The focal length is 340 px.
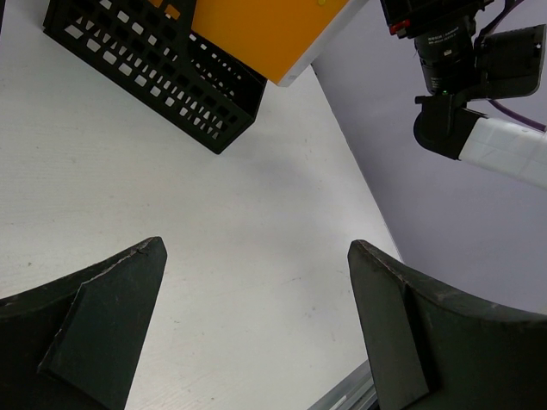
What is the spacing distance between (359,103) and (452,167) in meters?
0.272

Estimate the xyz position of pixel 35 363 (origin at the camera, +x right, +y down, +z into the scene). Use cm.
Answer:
(-4.9, 3.3, 6.7)

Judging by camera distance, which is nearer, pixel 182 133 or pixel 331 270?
pixel 182 133

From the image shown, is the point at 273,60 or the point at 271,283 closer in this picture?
the point at 273,60

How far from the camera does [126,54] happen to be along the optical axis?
1.317 ft

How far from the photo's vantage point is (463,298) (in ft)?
0.269

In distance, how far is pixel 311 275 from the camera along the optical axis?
526 mm

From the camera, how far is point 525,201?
2.129ft

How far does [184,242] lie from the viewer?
0.400 metres

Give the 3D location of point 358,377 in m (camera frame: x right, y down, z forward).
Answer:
(0.127, 0.256, 0.497)

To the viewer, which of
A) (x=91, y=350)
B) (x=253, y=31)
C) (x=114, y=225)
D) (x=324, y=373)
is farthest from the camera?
(x=324, y=373)

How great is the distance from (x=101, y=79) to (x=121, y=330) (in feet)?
1.329

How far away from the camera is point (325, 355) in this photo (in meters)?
0.472

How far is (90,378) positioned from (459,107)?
0.451 meters

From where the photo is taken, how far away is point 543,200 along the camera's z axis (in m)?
0.631

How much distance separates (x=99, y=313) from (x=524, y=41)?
18.07 inches

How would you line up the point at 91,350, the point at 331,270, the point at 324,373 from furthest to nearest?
the point at 331,270
the point at 324,373
the point at 91,350

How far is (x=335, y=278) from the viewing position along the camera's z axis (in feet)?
1.836

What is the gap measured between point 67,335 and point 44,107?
0.365 meters

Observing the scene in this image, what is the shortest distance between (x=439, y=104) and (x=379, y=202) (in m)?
0.451

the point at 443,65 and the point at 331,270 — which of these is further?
the point at 331,270

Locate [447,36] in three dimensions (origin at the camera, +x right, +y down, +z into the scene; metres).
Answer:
(0.187, -0.181, 0.365)

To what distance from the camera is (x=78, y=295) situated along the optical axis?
8.3 cm
